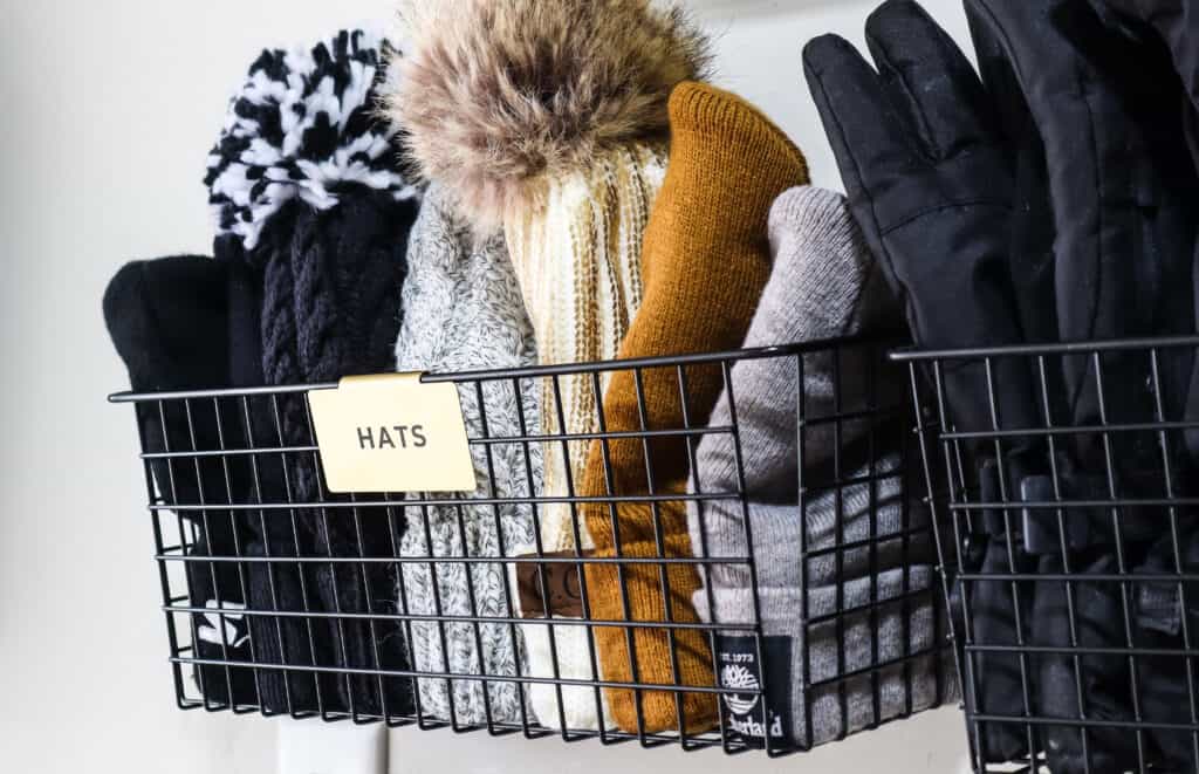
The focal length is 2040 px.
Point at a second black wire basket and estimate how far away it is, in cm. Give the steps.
Location: (580, 616)
Edges: (159, 562), (933, 556)
Size in pixels = √((933 − 159)² + (562 − 556)²) = 774 px
Physical size ≈ 34.0 cm
Distance from the camera = focal length × physical size ÷ size in pixels = 2040 × 34.0 ÷ 774 = 89.6 cm
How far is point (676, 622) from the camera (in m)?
0.866
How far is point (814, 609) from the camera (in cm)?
85.3
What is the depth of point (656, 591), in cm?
88.4
